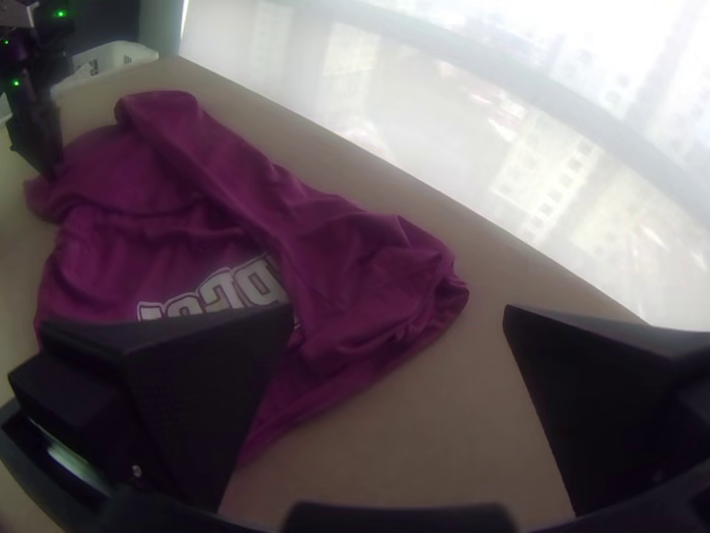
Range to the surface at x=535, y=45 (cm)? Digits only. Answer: 43.4
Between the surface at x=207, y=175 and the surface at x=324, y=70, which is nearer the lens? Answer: surface at x=207, y=175
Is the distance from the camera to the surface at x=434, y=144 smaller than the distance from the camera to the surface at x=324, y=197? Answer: no
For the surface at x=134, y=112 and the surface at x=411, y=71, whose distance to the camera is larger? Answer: surface at x=411, y=71
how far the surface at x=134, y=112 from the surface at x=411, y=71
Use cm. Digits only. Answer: 52.8
